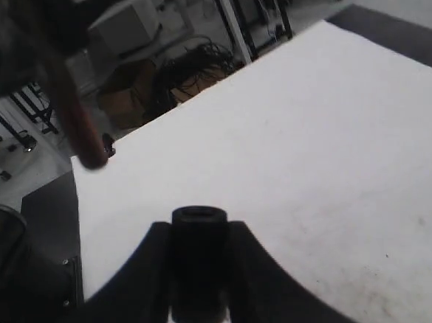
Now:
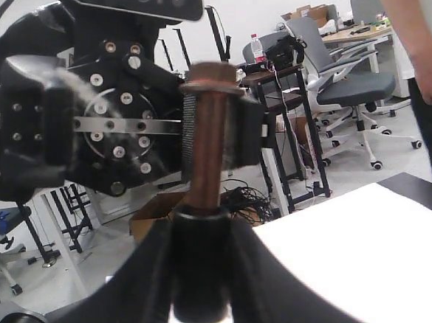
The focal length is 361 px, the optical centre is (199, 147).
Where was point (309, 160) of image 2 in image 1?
[271, 0]
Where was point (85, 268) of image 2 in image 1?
[65, 147]
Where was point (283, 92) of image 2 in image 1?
out of view
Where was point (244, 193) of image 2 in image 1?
[207, 50]
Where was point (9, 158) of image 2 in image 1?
moved
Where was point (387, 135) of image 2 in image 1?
out of view
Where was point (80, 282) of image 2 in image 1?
[62, 161]
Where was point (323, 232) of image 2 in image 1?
[273, 82]
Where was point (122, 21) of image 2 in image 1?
moved
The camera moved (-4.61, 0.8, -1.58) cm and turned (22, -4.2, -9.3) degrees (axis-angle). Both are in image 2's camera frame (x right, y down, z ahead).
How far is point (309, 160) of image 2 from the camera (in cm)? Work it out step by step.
Match in image 1: (271, 0)
Lens distortion: small
Without the rotation = (271, 0) rotated by (-22, 4.2, 9.3) degrees = (304, 159)
Disparity in x = 304 - 309 = -5 px, too small to triangulate
Estimated depth ≈ 258.5 cm
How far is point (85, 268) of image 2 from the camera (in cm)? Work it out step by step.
Match in image 1: (65, 147)
Lens distortion: small
Without the rotation = (65, 147) rotated by (-22, 4.2, 9.3) degrees = (77, 269)
Disparity in x = 77 - 85 = -8 px, too small to triangulate
Estimated depth ≈ 239.8 cm
